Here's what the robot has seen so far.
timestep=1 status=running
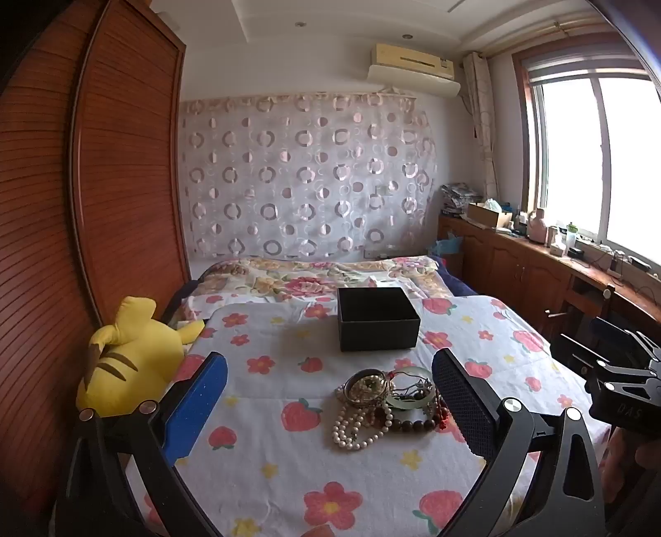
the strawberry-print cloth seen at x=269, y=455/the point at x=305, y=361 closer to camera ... The strawberry-print cloth seen at x=269, y=455.
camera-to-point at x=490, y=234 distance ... 1581 millimetres.
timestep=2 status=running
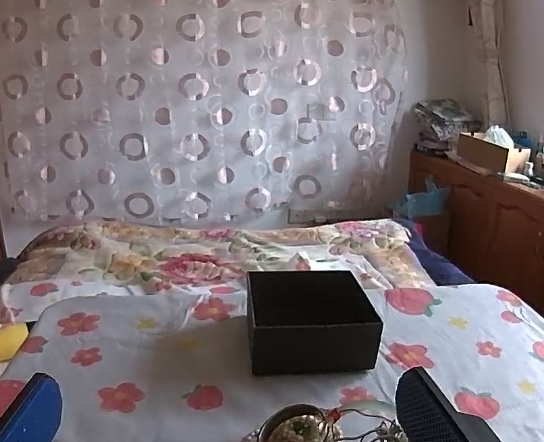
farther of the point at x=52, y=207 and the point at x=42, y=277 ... The point at x=52, y=207.
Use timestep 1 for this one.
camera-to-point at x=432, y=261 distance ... 1498 millimetres.
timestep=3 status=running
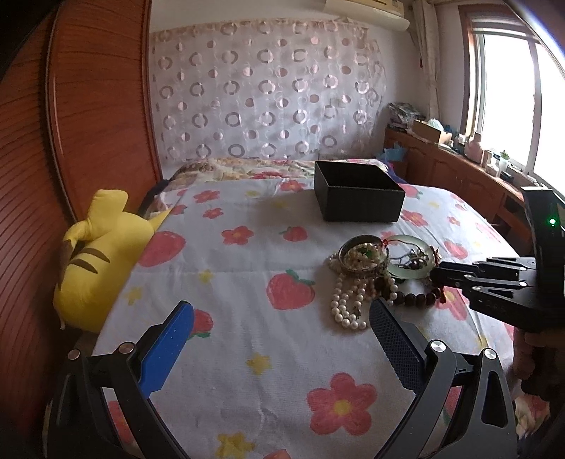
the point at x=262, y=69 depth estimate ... 1517 millimetres.
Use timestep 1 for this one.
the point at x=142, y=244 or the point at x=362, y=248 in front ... The point at x=142, y=244.
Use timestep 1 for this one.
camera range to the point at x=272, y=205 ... 2074 millimetres.
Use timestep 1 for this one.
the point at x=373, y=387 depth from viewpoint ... 297 millimetres.
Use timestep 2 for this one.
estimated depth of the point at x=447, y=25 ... 2219 millimetres.
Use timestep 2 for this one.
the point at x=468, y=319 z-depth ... 499 millimetres.
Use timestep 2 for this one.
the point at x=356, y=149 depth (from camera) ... 2312 millimetres.
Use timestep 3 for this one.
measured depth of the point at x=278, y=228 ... 308 millimetres.
